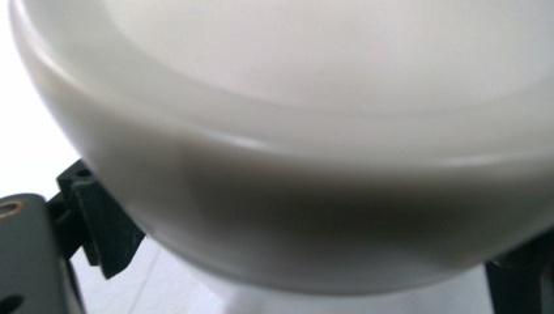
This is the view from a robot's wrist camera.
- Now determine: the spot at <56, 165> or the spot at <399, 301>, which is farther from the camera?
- The spot at <56, 165>
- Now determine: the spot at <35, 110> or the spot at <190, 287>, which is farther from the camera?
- The spot at <35, 110>
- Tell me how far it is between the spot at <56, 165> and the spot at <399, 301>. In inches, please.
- Approx. 10.0 inches
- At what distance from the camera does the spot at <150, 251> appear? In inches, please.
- Approx. 6.9 inches
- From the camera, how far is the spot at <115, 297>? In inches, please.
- Approx. 6.3 inches
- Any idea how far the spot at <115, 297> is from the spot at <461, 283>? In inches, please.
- Approx. 8.2 inches
